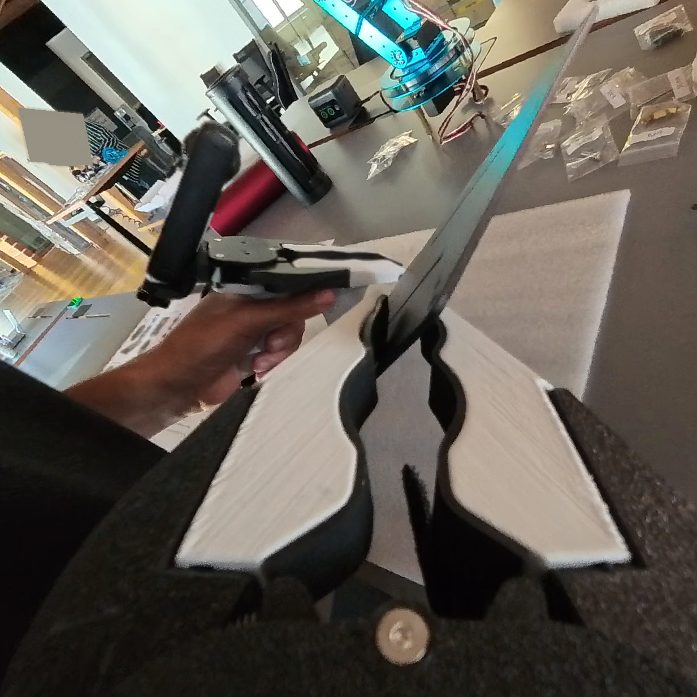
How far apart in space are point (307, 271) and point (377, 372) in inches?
8.49

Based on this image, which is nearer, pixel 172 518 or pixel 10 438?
pixel 172 518

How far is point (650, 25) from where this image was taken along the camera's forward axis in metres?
0.393

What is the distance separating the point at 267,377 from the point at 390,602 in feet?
0.613

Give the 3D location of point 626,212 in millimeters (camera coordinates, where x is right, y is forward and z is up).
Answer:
(191, 285, 92)

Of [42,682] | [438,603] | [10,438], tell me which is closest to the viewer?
[42,682]

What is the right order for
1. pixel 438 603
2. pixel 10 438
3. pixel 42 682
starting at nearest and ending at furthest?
pixel 42 682, pixel 438 603, pixel 10 438

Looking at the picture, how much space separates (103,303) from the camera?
3.048m

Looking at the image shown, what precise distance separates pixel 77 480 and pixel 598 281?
31.4cm

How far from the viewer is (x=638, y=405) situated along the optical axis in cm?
21.0

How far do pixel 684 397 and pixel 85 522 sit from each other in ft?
0.968

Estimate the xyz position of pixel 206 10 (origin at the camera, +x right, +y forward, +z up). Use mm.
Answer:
(-1475, 5209, 3679)

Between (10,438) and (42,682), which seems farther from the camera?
(10,438)

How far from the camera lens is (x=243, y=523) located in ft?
0.233

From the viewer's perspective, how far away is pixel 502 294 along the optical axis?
0.314 meters

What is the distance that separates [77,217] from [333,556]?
5.072 meters

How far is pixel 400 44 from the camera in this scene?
1.659 feet

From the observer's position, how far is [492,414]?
0.085m

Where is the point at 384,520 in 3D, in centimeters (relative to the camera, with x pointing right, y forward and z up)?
(2.4, 26.6, -10.2)

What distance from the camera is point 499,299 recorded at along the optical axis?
31.2 cm

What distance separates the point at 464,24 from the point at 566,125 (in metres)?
0.200

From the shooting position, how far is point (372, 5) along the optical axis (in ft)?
1.666
